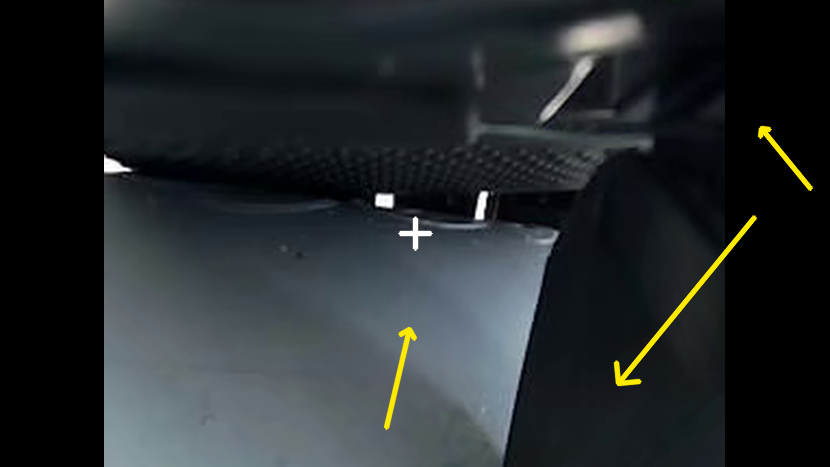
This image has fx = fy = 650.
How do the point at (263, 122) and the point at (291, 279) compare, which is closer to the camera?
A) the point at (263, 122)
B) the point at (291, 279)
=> A) the point at (263, 122)
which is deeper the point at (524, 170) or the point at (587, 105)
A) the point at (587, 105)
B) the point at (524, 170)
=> B) the point at (524, 170)
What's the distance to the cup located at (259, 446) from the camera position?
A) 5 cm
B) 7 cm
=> B) 7 cm
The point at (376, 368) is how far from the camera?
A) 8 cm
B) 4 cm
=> A) 8 cm
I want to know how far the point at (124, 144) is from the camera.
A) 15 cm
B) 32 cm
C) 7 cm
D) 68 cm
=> C) 7 cm
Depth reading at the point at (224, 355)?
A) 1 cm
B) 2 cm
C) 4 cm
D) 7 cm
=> D) 7 cm
